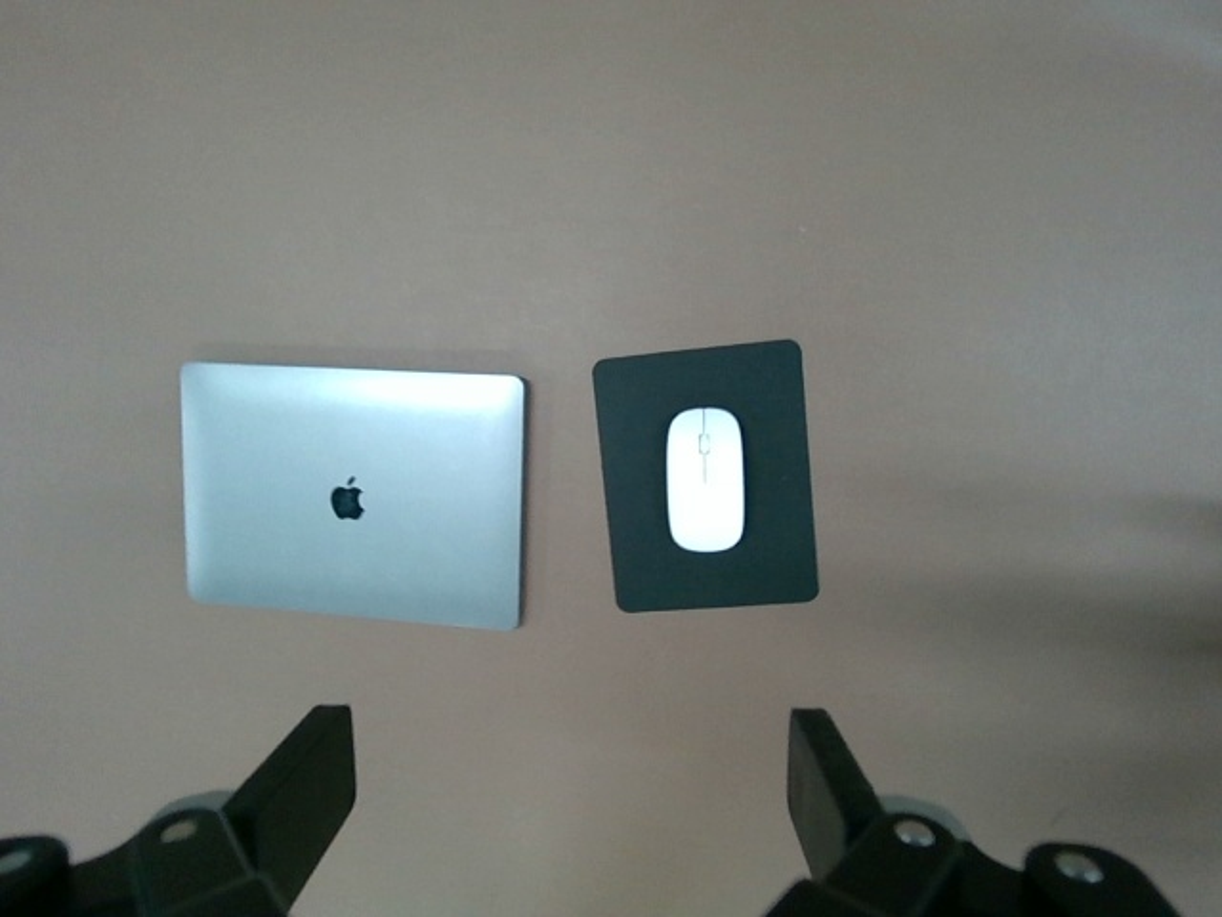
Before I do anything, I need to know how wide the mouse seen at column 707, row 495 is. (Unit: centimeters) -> 5.8 cm
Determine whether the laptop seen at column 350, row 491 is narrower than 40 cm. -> Yes
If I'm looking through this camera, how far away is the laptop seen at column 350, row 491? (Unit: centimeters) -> 62.4 cm
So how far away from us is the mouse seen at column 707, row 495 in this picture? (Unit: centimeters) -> 57.0 cm
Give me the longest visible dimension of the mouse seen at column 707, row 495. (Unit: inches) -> 4.4 in
